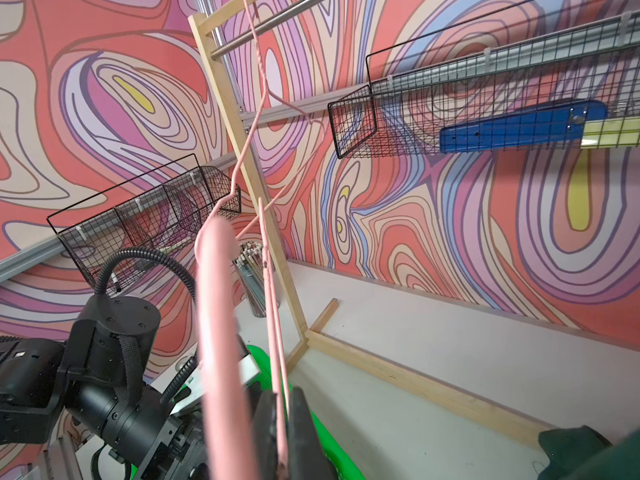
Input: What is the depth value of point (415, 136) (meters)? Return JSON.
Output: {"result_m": 0.605}
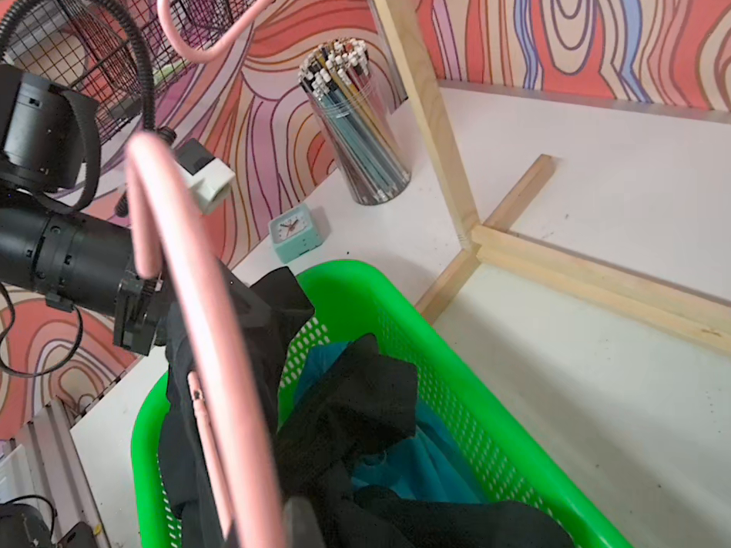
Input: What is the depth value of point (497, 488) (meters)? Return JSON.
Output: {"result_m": 0.395}
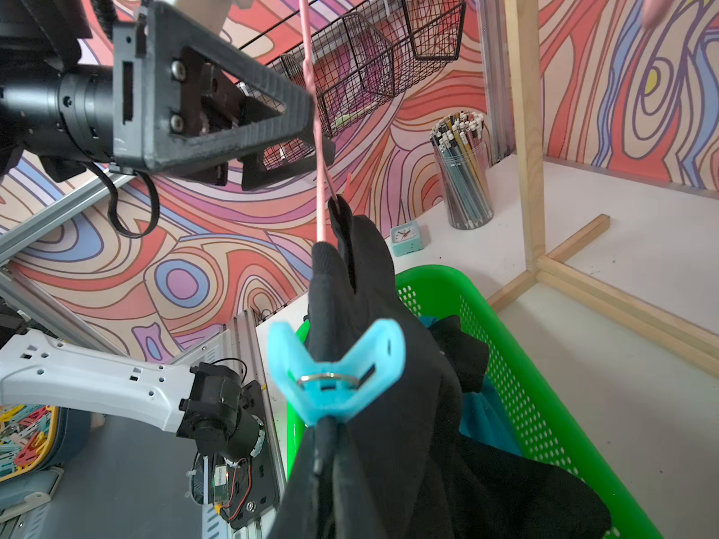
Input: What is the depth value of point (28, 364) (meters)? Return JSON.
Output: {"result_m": 0.280}
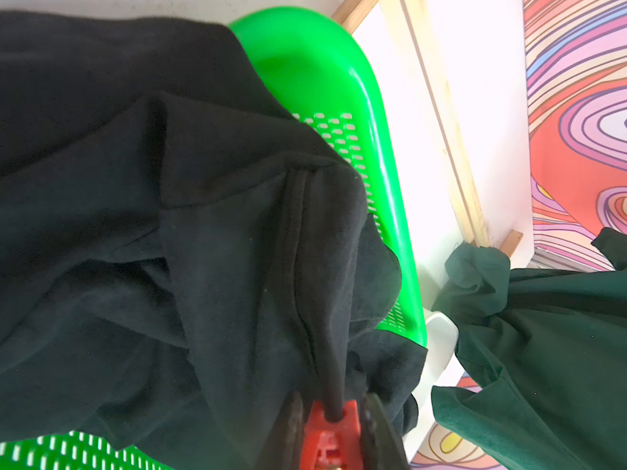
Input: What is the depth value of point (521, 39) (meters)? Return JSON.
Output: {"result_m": 0.453}
